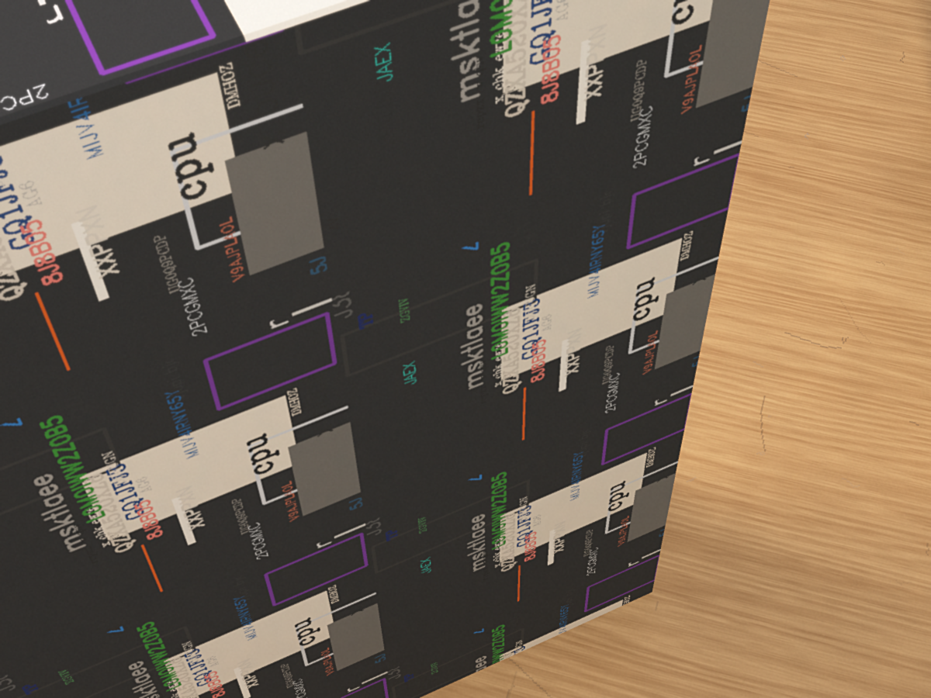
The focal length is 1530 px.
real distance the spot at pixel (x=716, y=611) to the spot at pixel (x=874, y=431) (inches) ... 3.7
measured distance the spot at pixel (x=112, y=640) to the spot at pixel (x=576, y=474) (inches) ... 5.1
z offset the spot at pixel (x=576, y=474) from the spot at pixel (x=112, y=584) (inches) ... 2.5
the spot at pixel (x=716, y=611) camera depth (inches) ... 20.0
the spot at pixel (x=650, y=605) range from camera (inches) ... 20.0
